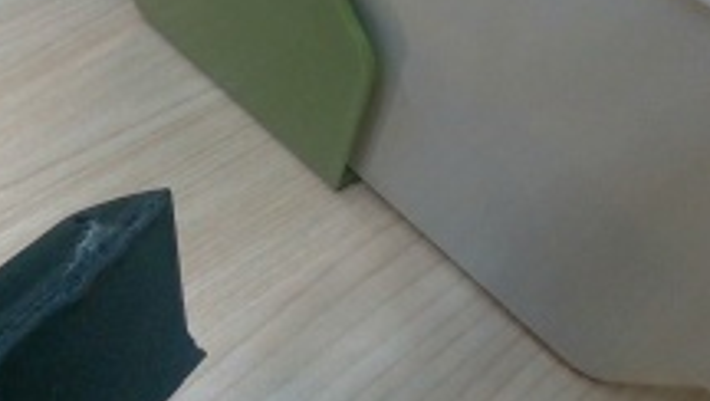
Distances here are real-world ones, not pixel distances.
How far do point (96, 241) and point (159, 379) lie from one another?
0.02m

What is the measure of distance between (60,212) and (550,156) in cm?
16.2

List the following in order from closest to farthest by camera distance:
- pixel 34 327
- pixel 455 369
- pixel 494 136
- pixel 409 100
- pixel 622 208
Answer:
pixel 34 327
pixel 622 208
pixel 494 136
pixel 409 100
pixel 455 369

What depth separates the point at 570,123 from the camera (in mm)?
99

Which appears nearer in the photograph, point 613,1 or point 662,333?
point 613,1

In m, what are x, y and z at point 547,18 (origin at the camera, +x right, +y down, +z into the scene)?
(0.025, -0.024, 0.090)

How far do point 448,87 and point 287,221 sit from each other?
0.301 feet

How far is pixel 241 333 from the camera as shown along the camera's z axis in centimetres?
18.6

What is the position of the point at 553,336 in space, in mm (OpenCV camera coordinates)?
(46, 32, 162)

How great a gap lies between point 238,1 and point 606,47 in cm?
11.7

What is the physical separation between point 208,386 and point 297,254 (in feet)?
0.14

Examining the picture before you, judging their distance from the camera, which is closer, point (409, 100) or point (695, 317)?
point (695, 317)

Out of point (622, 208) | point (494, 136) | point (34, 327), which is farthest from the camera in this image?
point (494, 136)

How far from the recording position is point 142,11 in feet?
0.87

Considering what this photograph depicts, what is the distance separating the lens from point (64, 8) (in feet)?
0.93

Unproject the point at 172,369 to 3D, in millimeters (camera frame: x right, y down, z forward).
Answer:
(-22, 21, 92)

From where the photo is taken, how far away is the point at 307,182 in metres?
0.21

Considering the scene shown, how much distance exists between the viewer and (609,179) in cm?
10.0

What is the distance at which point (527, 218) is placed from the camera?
0.13 m

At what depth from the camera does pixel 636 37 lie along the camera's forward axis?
80 mm

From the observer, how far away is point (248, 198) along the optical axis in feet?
0.70

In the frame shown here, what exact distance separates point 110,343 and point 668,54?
69 mm

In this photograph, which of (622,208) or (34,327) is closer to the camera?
(34,327)
